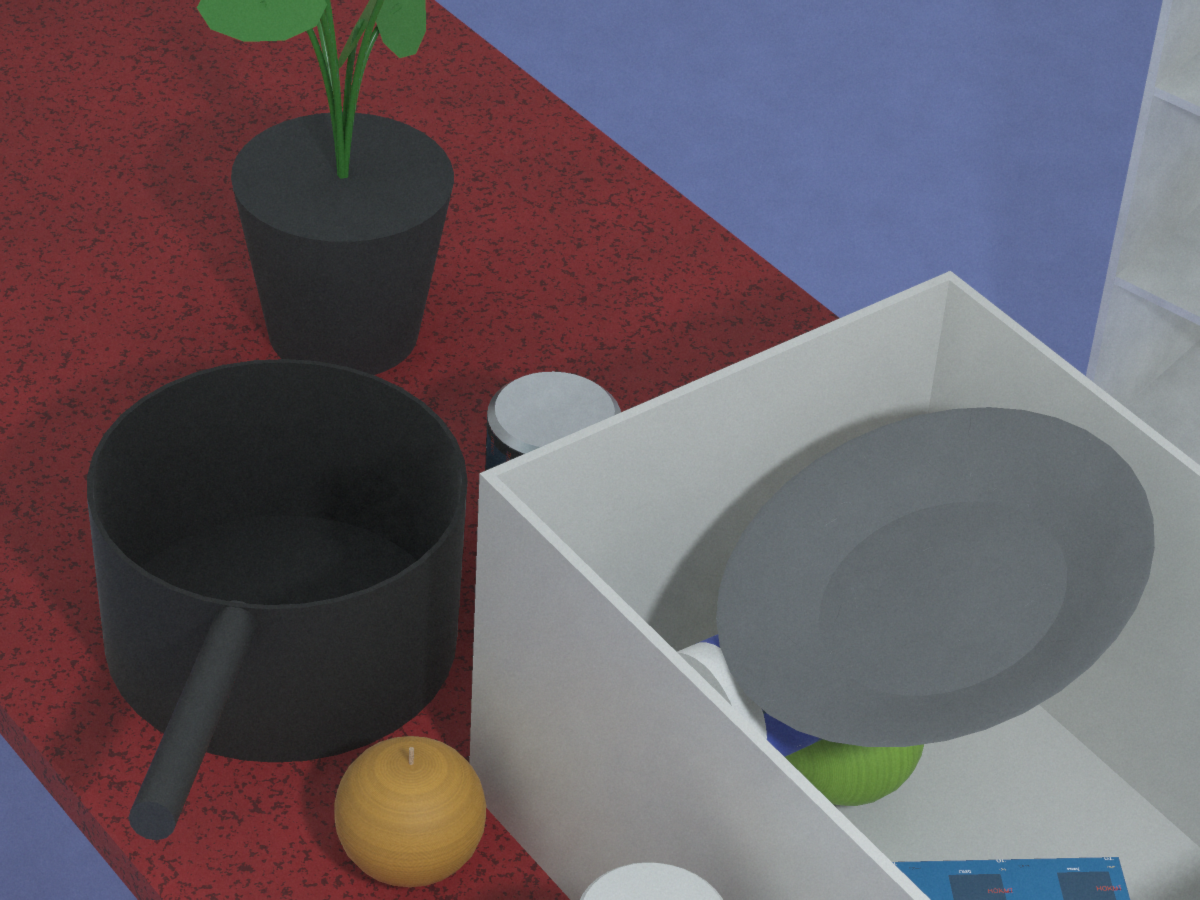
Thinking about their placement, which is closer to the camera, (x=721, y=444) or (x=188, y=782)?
(x=188, y=782)

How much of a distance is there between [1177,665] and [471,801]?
1.201 feet

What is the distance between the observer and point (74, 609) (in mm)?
1655

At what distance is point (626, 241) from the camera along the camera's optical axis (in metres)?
1.942

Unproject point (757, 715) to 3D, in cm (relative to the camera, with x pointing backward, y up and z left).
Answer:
(-142.2, -12.7, -7.5)

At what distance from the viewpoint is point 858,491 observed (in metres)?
1.491

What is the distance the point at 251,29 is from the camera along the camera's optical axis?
1567mm

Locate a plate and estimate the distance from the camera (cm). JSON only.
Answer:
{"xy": [935, 577], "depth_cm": 144.4}

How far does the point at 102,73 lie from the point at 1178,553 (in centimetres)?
90.6

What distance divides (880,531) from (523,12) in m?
2.390

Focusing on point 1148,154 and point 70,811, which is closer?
point 70,811

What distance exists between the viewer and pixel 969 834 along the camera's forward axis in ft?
5.114

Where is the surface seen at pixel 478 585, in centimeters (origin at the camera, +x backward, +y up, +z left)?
(-147.1, -6.7, 6.0)

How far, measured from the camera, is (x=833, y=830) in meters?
1.271

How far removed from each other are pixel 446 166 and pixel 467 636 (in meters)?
0.305

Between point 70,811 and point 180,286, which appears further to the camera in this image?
point 180,286

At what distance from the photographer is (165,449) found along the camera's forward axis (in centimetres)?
164.9

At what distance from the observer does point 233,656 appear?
146.7cm
